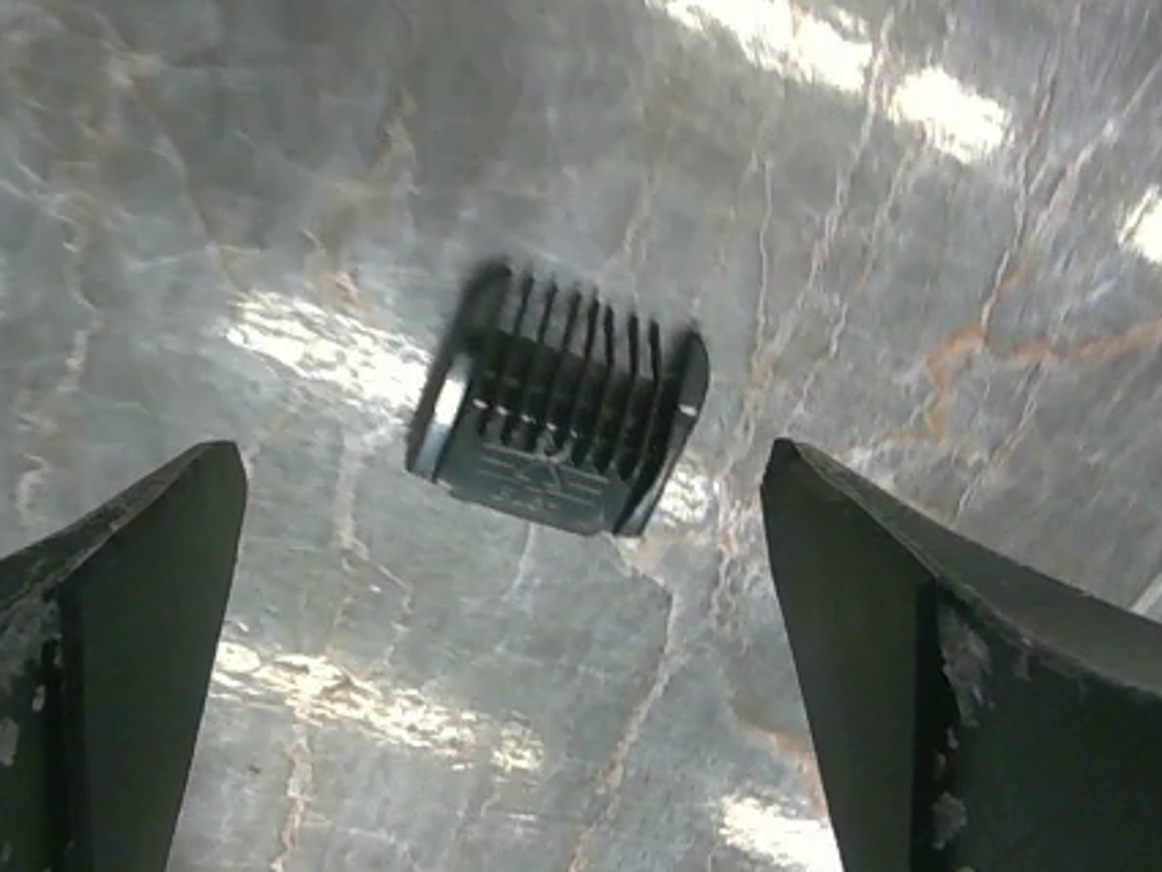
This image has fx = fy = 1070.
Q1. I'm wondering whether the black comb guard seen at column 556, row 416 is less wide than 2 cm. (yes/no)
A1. no

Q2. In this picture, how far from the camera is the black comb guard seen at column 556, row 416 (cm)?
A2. 19.8 cm from the camera.

